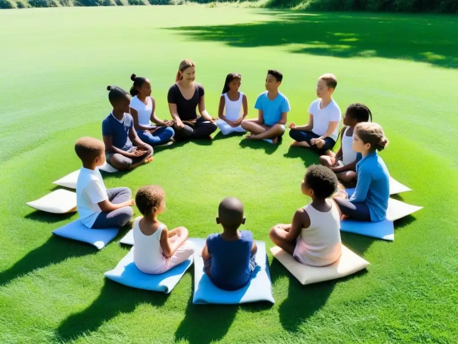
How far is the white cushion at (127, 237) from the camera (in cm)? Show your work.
Edges: (131, 229), (131, 245)
Physical size ≈ 19.9 cm
Apparent size = 245 − 229 = 16 px
Focal length ≈ 380 px
Distance from the camera = focal length × physical size / apparent size = 380 × 19.9 / 16 = 472.6 cm
